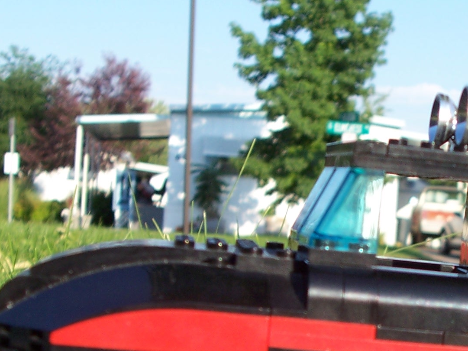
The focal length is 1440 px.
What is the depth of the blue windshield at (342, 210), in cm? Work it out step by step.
Endpoints: (291, 227), (378, 227)
True size ≈ 2.1 cm
Size in pixels = 378 - 291 = 87 px
Depth = focal length · true size / size in pixels = 1440 · 2.1 / 87 = 34.8 cm
